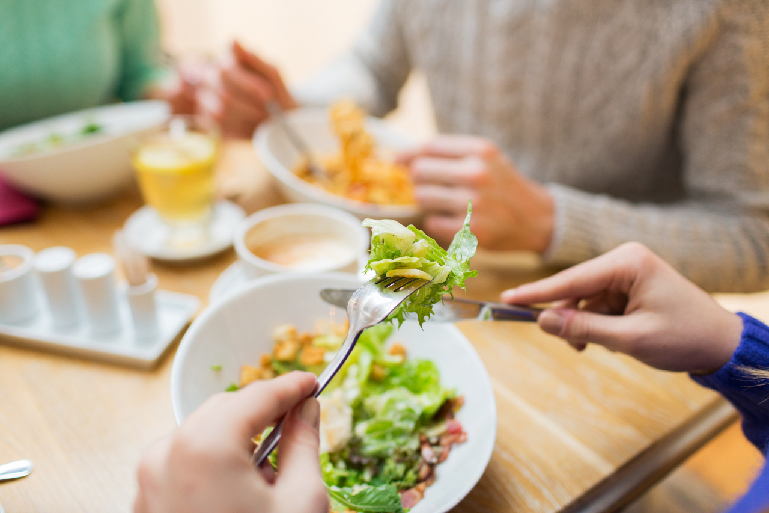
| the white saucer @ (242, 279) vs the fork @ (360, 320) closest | The fork. |
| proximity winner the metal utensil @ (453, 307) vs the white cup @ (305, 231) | The metal utensil. |
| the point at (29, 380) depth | 44.6 cm. |
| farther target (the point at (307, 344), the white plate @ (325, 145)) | The white plate @ (325, 145). |
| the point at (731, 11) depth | 54.6 cm. |
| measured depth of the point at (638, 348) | 37.3 cm. |
